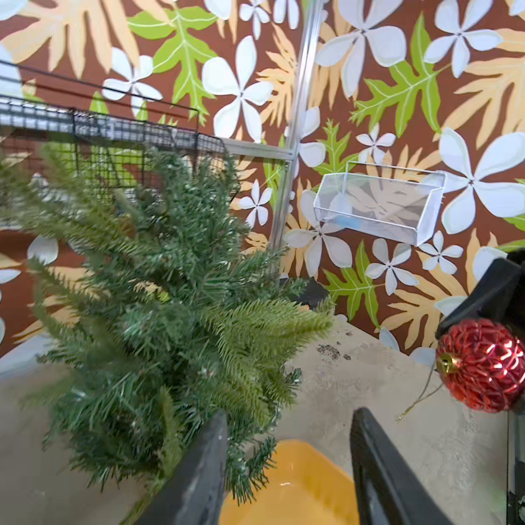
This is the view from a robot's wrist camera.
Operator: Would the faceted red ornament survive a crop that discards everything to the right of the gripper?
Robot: No.
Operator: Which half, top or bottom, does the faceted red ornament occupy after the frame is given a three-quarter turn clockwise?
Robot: Top.
